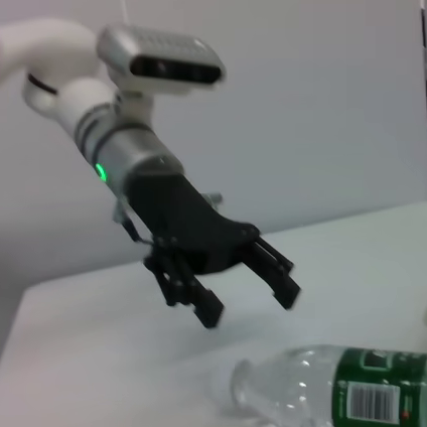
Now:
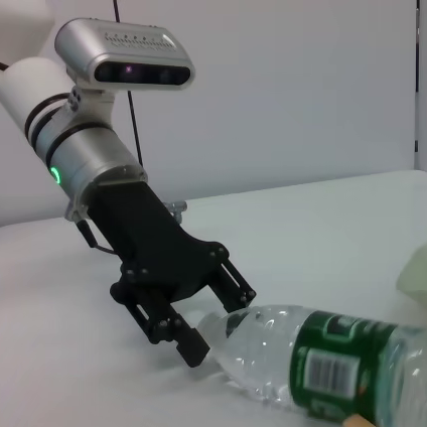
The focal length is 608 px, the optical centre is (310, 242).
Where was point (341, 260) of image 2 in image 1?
[368, 295]
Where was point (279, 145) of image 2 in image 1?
[299, 185]
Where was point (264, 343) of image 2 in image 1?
[301, 384]
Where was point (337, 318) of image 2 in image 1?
[371, 351]
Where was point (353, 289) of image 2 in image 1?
[382, 324]
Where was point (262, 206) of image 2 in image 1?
[286, 246]
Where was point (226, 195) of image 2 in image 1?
hidden
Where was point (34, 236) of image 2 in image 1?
[69, 287]
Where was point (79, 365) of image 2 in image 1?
[122, 412]
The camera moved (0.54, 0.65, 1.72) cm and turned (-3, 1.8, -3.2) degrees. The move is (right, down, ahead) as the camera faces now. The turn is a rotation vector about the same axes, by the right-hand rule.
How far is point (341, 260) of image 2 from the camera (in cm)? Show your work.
Same point in image 1: (368, 295)
Lens distortion: small
With the camera's turn undone = (368, 295) rotated by (3, -1.8, 3.2) degrees = (346, 266)
Shift in y = 266 - 260 = 6 px, too small to triangulate
Depth by eye ≈ 60.4 cm
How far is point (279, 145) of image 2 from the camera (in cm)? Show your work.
Same point in image 1: (299, 185)
Lens distortion: small
With the camera's turn undone = (299, 185) rotated by (3, -1.8, 3.2) degrees = (284, 152)
Shift in y = 152 - 145 = 7 px, too small to triangulate
Depth by eye ≈ 86.3 cm
